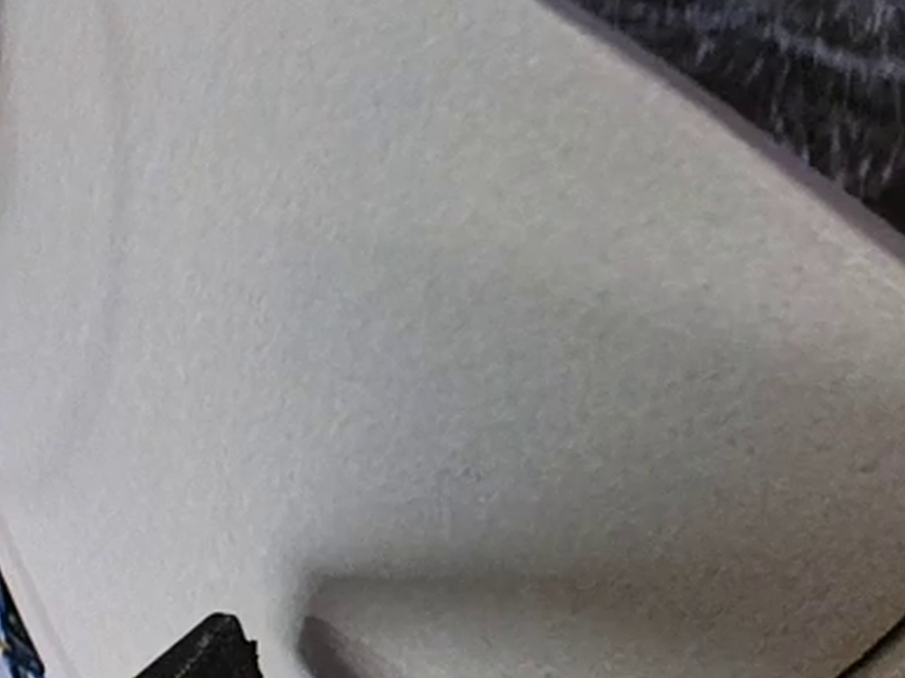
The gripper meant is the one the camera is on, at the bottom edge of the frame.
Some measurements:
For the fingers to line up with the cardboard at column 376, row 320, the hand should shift 2 cm to the left.
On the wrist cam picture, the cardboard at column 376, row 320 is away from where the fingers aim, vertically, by 4 cm up.
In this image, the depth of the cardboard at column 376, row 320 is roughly 9 cm.
